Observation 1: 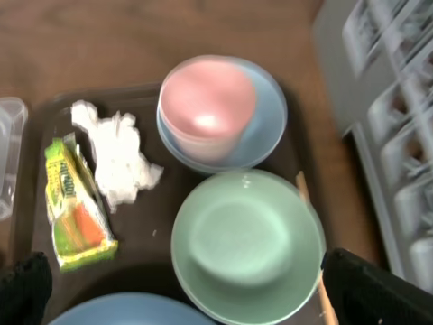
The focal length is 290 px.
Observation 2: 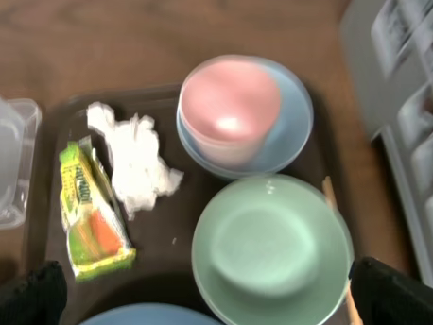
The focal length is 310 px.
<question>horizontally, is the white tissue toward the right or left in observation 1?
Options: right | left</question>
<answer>left</answer>
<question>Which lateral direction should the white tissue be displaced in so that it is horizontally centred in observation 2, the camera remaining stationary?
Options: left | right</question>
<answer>right</answer>
